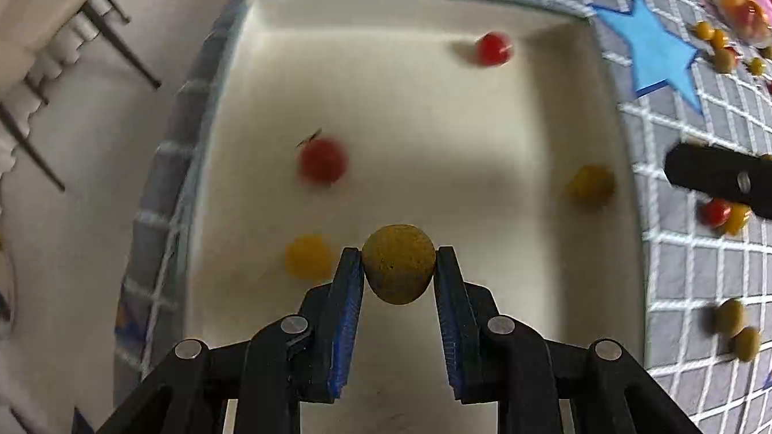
Is the rough brownish-yellow round fruit at [400, 255] more than 13 millimetres in width?
Yes
I want to know how far the yellow fruit at [307, 255] is from the camera. Roughly is fine. Say it as you would aloud.
One hundred forty-four millimetres
